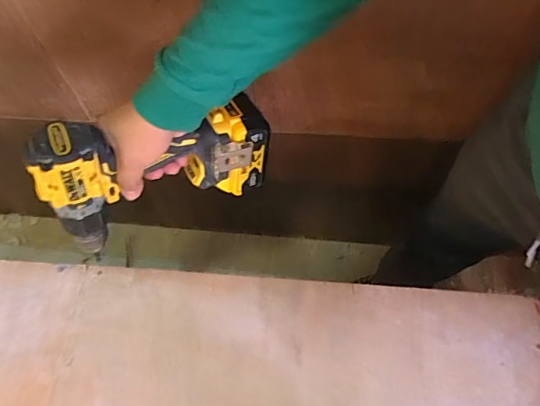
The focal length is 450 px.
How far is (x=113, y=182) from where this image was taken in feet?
1.623

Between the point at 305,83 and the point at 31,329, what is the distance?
0.536 metres

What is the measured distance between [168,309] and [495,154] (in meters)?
0.456

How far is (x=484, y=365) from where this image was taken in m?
0.544

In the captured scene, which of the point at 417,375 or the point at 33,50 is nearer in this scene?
the point at 417,375

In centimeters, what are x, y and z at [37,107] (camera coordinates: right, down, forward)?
(-44.4, -18.2, 86.0)

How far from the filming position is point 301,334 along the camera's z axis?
573mm

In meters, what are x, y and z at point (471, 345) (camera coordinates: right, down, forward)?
(0.248, 0.175, 0.555)

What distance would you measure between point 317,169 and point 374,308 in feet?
1.630

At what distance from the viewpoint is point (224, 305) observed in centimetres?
59.2

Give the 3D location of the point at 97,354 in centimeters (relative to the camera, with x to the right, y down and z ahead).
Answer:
(-22.0, 19.4, 57.6)

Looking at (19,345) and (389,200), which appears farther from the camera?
(389,200)

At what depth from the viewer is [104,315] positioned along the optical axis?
60.0cm

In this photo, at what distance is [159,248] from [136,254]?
0.066 metres

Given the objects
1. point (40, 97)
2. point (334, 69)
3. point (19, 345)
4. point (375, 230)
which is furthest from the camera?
point (375, 230)

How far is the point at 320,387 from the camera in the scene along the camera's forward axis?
0.547 m

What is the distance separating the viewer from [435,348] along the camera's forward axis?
557 mm

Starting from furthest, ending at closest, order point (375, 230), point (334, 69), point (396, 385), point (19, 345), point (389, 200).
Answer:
point (375, 230) > point (389, 200) > point (334, 69) > point (19, 345) > point (396, 385)

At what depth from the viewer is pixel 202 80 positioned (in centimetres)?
41.0

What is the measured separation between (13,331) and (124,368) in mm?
173

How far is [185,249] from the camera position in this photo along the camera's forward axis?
130.0cm

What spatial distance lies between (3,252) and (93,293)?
35.87 inches
